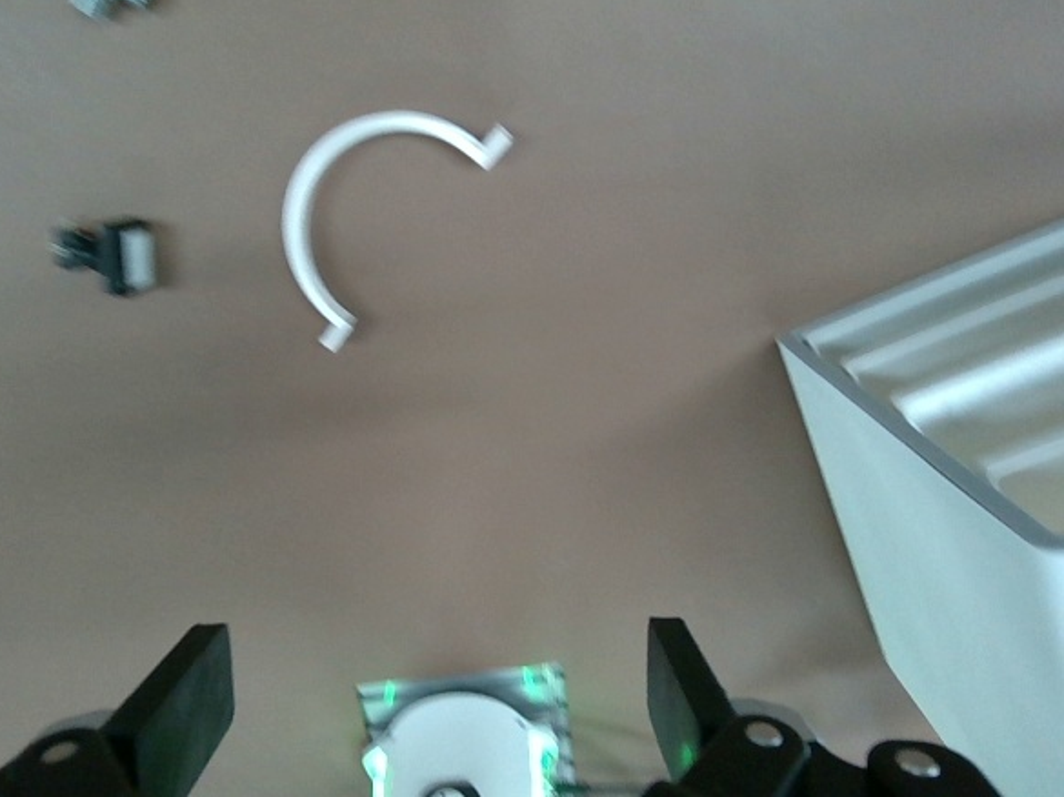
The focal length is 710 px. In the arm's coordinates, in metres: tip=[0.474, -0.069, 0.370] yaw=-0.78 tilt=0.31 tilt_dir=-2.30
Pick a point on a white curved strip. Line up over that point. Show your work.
White curved strip: pixel (375, 124)
Where the gripper would land: (463, 255)
Gap right in the image ≈ -0.055 m
Gap up in the image ≈ 0.092 m
Image right, in the arm's axes = (cos(yaw), sin(yaw)) = (cos(-0.78), sin(-0.78)) = (0.711, -0.703)
Image up, in the arm's axes = (-sin(yaw), cos(yaw)) = (0.703, 0.711)
Move = gap right × image right + gap up × image up = -0.055 × (0.711, -0.703) + 0.092 × (0.703, 0.711) = (0.026, 0.104) m
New position = tip + move = (0.474, -0.069) + (0.026, 0.104) = (0.500, 0.035) m
Length of the move = √(0.026² + 0.104²) = 0.107 m
Lined up before the move (within 0.02 m)? 0.107 ≥ 0.02, so no
